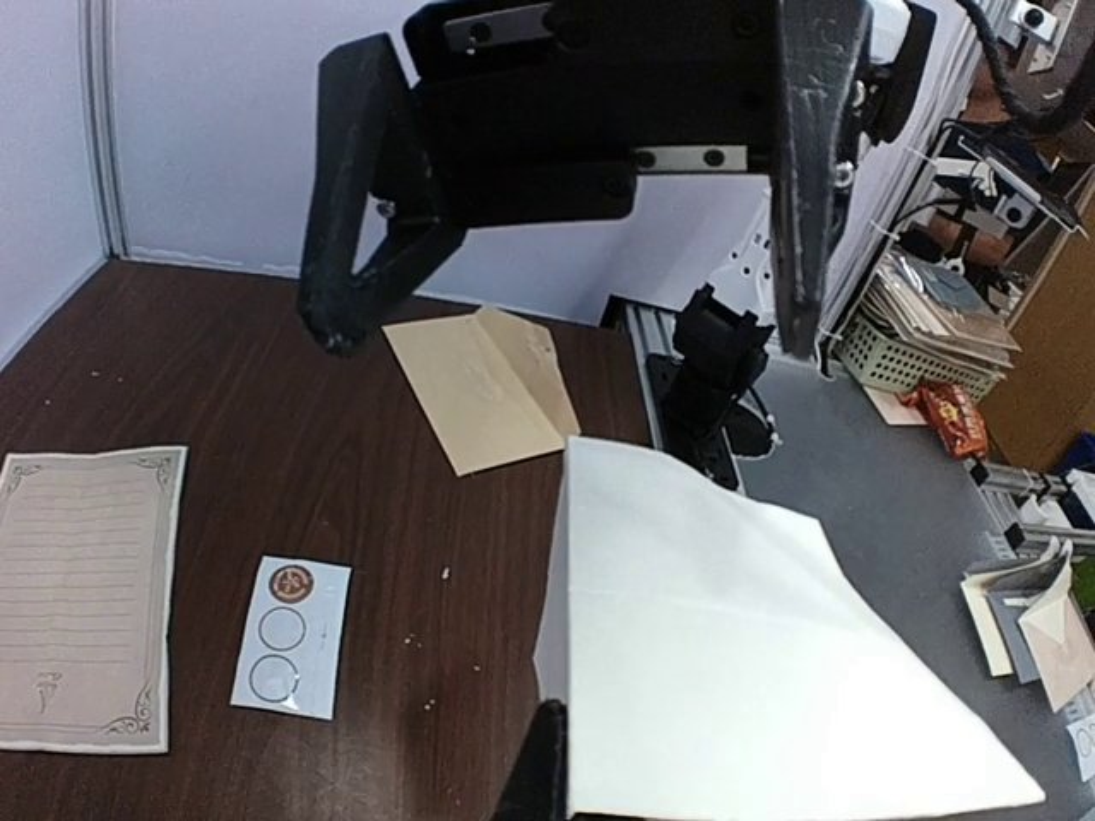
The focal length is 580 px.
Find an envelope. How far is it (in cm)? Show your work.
Pixel: (485, 377)
Endpoints: (420, 404), (557, 362)
Size in pixels = sqrt((557 - 420)^2 + (404 - 362)^2) = 143 px
Real size ≈ 13.7 cm
Depth = focal length * real size / size in pixels = 580 * 13.7 / 143 = 55.6 cm
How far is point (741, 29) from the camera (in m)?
0.102
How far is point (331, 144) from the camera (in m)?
0.106
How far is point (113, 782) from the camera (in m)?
0.227
